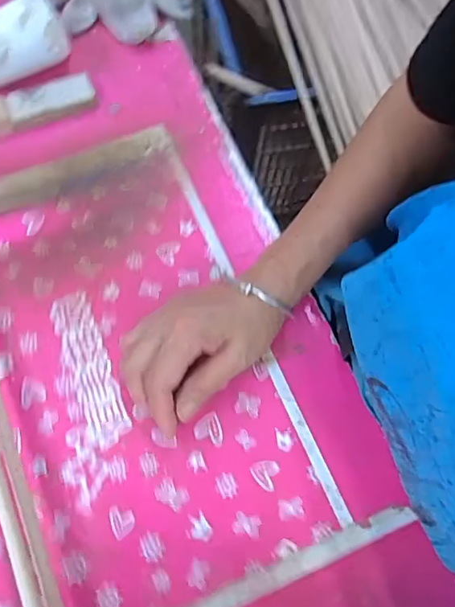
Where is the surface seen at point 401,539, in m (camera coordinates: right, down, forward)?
(0.126, 0.171, 0.383)

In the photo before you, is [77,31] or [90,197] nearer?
[90,197]

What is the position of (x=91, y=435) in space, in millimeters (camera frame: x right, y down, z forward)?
(-106, 102, 399)

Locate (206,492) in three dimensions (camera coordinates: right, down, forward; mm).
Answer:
(-16, 141, 389)

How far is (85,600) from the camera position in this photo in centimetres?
36.1

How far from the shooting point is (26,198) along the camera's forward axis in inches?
18.14

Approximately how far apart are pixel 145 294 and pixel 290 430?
0.536 ft

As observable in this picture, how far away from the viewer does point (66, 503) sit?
38.2 cm

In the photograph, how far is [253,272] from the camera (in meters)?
0.39

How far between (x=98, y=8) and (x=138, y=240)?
0.26m

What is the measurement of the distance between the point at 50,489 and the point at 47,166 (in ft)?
0.92

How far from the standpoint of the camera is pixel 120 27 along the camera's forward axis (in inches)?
20.18

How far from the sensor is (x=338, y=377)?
422 mm

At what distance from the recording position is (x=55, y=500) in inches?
15.04

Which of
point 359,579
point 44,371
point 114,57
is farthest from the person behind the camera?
point 114,57

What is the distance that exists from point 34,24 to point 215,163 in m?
0.21

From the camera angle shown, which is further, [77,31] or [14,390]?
[77,31]

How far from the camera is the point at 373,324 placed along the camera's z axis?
28.8cm

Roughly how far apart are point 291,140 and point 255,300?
2.134 feet

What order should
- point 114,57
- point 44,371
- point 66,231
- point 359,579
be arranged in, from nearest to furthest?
point 359,579 < point 44,371 < point 66,231 < point 114,57

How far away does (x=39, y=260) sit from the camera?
444 millimetres

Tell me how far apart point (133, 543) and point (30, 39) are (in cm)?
43.6
